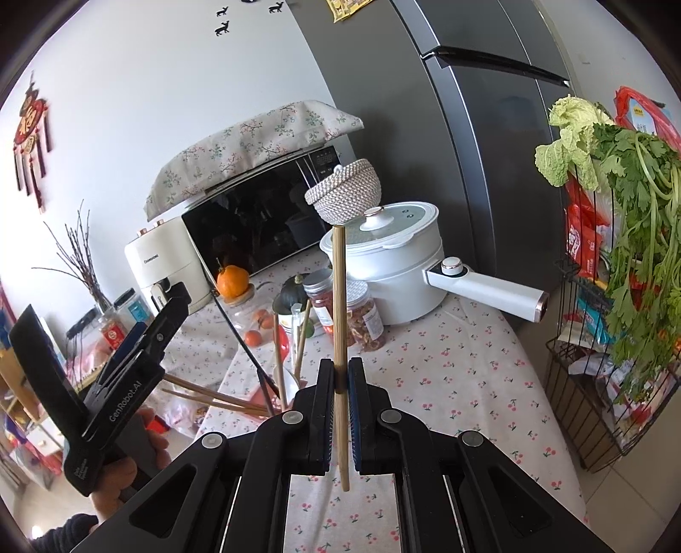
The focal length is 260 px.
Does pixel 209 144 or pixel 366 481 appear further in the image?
pixel 209 144

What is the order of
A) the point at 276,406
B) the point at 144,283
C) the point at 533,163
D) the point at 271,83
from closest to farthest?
the point at 276,406
the point at 533,163
the point at 144,283
the point at 271,83

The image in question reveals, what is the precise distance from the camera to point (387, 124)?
63.5 centimetres

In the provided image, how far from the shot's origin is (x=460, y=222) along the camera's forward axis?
23.63 inches

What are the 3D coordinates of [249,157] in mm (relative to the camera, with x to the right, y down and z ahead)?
(-230, -349, 548)

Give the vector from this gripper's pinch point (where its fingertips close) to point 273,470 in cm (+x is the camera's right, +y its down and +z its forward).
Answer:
(-1.8, 0.5, -7.7)

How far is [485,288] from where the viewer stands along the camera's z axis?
0.333 metres

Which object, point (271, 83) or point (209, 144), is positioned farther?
point (271, 83)

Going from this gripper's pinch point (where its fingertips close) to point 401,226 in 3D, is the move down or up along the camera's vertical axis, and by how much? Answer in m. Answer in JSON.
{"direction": "up", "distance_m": 0.161}

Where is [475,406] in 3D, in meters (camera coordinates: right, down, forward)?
(0.177, 0.142, 0.298)

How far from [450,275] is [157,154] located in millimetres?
1047

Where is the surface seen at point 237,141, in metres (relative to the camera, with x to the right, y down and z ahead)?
(-0.254, -0.384, 0.513)

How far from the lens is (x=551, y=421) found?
221 millimetres

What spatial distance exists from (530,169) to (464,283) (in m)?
0.463

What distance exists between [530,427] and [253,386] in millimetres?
482

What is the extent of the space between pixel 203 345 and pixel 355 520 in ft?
2.228

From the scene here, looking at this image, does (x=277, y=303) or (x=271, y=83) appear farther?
(x=271, y=83)

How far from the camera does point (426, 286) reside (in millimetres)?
444

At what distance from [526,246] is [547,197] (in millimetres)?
192

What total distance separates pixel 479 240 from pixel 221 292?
621 millimetres

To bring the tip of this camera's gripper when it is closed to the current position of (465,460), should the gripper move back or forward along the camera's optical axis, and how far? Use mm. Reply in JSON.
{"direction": "back", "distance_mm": 74}

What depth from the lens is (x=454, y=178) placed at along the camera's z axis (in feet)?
1.749

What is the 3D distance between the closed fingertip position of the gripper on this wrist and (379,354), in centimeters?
33.4

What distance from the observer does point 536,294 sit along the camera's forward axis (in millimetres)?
275

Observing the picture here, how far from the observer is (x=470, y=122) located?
0.391 meters

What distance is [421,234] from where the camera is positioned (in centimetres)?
40.0

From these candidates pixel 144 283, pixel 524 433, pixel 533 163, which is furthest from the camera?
pixel 144 283
